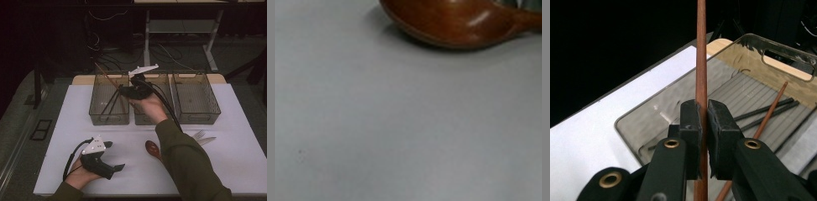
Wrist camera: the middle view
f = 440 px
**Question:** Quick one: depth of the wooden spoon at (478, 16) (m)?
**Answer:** 0.207 metres

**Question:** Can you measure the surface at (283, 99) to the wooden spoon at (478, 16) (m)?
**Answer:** 0.097 metres

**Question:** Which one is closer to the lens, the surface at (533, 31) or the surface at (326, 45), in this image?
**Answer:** The surface at (326, 45)

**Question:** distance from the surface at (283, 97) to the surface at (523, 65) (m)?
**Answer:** 0.111 metres

